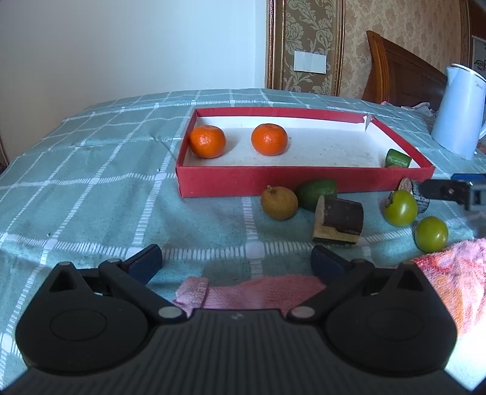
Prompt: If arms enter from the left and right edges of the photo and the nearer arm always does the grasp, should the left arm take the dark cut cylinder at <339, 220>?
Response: no

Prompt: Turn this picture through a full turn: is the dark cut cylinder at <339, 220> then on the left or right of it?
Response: right

